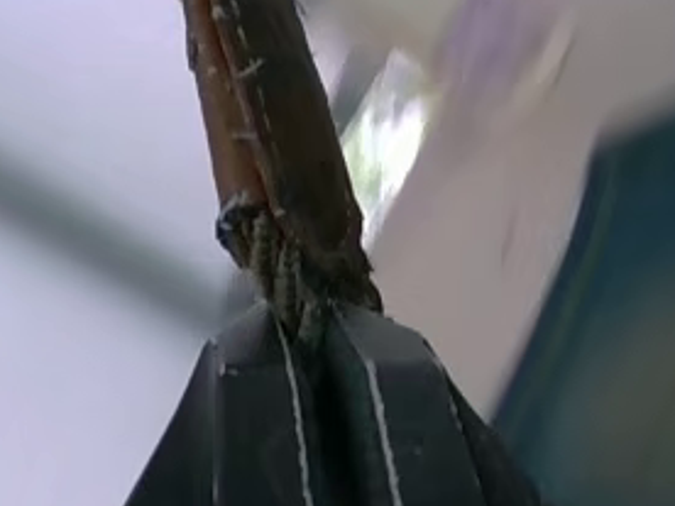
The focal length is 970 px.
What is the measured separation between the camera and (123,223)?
76.2cm

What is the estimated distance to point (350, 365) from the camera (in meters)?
0.079

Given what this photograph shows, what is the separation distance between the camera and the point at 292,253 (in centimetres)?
9.7

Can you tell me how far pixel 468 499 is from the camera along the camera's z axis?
6.8cm

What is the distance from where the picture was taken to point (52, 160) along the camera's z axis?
0.756m

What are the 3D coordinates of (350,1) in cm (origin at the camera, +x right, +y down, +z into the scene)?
(0.5, -11.8, 46.3)

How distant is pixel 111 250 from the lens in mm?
755

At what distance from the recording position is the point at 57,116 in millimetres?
759

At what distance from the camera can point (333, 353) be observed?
0.277 ft

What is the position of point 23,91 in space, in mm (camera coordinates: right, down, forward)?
(-250, -129, 754)

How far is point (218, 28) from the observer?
0.112 meters

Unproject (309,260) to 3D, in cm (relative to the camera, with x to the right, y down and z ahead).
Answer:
(-0.3, 0.1, 9.6)
